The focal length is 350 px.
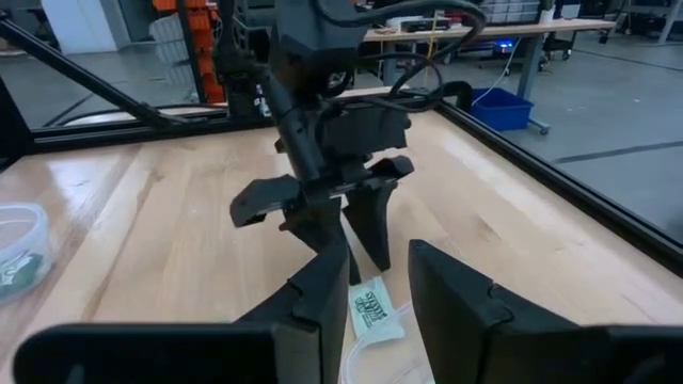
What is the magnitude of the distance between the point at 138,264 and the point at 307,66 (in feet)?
0.84

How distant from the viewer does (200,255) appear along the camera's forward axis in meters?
0.34

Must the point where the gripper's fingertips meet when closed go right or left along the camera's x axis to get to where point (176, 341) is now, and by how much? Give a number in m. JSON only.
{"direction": "left", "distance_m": 0.028}

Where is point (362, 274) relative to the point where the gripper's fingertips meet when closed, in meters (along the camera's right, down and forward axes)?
(0.005, 0.055, 0.206)

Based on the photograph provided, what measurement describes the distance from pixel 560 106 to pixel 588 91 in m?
0.71

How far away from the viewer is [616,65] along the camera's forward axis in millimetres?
4571

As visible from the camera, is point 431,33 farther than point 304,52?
Yes

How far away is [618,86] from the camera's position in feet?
12.47

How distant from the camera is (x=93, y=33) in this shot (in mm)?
4740

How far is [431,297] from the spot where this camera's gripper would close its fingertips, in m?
0.03

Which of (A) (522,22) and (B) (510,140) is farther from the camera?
(A) (522,22)

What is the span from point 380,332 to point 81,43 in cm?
622.3

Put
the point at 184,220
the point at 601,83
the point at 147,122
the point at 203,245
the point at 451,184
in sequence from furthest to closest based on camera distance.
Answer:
the point at 601,83
the point at 147,122
the point at 451,184
the point at 184,220
the point at 203,245

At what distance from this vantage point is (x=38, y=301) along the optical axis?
0.979ft

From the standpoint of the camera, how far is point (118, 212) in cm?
41.5

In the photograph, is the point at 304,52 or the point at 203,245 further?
the point at 203,245

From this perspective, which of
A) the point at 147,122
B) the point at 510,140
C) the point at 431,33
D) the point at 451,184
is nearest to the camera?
the point at 451,184

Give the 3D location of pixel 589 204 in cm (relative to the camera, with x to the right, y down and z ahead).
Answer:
(27.4, 1.2, 38.3)

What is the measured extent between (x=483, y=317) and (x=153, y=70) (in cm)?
485.6

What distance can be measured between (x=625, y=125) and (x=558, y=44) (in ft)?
7.87

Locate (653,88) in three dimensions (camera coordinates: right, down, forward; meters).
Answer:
(3.356, -1.150, 3.709)

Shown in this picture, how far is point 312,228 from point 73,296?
22.5 cm

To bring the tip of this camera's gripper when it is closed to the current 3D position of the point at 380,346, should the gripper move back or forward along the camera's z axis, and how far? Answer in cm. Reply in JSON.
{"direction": "forward", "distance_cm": 14.4}

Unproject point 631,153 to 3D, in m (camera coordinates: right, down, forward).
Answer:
(2.026, -0.288, 2.412)

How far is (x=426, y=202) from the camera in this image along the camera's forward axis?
416mm

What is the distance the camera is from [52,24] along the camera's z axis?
457.3cm

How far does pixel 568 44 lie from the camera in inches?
185.21
